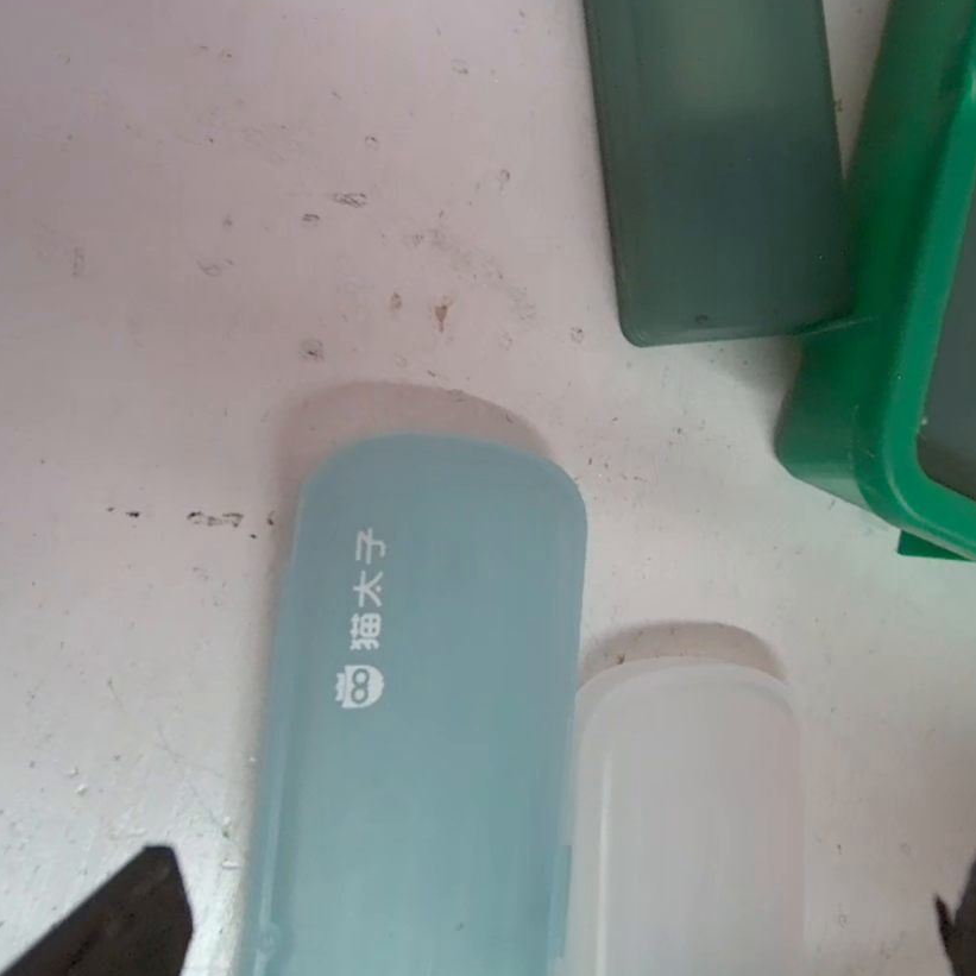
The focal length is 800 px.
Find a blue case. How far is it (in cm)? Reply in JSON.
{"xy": [426, 650], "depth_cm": 19.0}
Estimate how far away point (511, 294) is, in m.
0.22
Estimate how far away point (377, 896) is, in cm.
18.4
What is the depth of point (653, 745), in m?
0.23
